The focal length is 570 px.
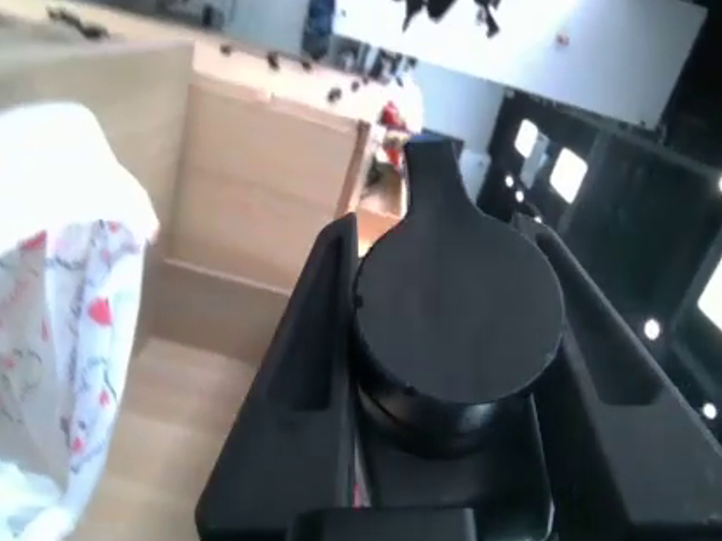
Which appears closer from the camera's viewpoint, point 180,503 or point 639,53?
point 180,503

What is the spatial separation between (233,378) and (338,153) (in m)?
0.380

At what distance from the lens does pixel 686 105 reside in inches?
180.16

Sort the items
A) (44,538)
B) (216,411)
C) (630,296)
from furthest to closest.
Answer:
(630,296) > (216,411) > (44,538)

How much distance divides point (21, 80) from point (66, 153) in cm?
8.3

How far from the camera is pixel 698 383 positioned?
11.321 feet

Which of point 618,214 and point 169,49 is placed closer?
point 169,49

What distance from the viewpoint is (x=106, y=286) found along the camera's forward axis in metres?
0.532

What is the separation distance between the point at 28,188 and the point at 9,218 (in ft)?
0.097

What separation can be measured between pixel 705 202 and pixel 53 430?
14.699 feet

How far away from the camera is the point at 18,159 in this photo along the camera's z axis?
38.4cm

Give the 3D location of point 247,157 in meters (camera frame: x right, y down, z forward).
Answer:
(-0.168, -0.169, 0.854)

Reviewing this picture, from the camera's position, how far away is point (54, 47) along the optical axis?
48.1 centimetres

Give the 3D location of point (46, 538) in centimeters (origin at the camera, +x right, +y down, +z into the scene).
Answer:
(-25.4, 21.7, 46.8)

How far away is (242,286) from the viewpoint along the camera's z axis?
893 millimetres

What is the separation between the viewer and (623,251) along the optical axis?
470.6 cm

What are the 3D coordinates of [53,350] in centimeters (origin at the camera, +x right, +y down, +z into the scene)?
(-27.2, 7.1, 51.3)

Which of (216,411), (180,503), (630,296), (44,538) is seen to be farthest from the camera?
(630,296)

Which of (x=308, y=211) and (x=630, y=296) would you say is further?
(x=630, y=296)

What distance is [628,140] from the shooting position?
15.823 feet

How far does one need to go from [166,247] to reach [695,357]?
12.018 feet

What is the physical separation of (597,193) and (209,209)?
4887 millimetres

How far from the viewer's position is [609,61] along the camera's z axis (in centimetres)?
451.2
